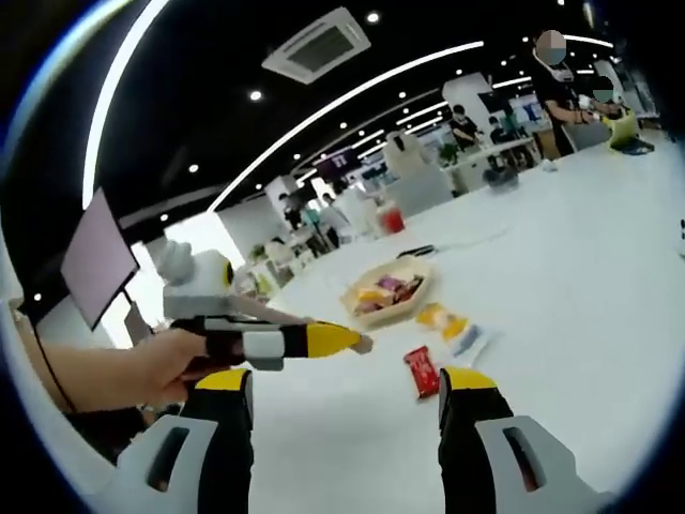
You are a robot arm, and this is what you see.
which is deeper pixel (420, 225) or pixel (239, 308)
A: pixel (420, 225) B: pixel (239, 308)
A

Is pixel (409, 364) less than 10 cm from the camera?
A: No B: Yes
A

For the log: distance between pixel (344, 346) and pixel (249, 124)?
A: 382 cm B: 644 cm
A

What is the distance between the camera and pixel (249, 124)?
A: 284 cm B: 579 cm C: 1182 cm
A

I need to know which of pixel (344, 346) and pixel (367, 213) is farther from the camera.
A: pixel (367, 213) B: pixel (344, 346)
A

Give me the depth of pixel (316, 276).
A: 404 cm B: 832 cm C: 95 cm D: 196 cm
C

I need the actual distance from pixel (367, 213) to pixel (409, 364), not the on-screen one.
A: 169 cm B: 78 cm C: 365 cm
B

